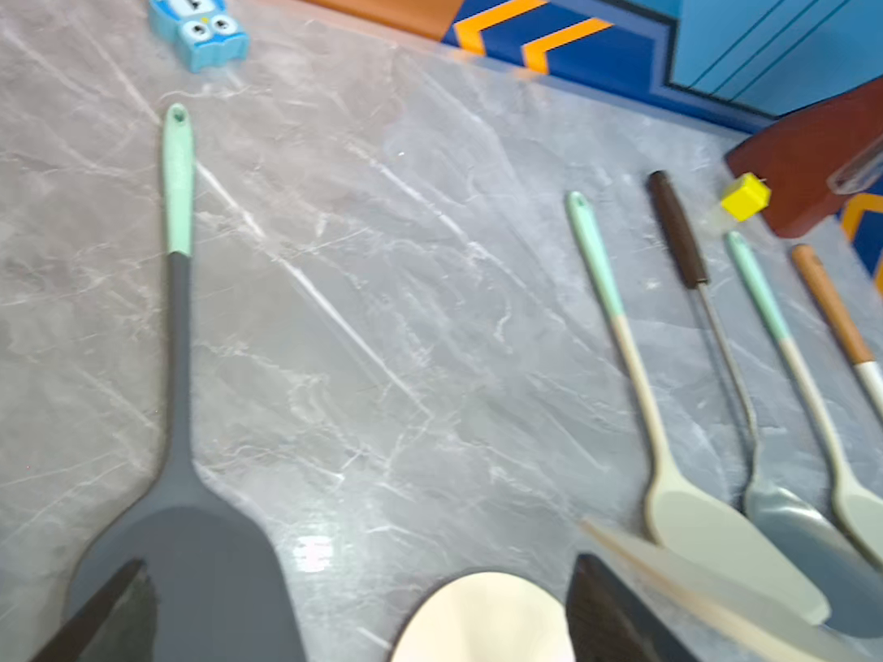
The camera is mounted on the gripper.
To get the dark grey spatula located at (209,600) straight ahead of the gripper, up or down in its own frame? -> down
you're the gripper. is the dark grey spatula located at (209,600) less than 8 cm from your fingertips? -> no
